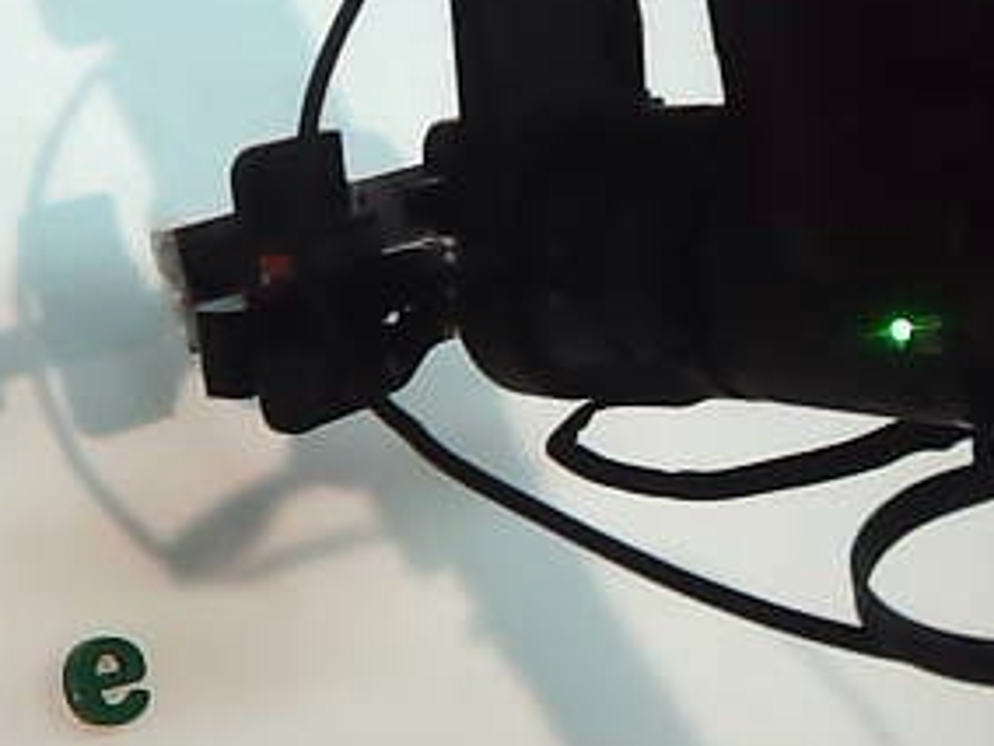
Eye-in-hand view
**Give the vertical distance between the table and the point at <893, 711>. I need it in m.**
about 0.000 m

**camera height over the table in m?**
about 0.399 m

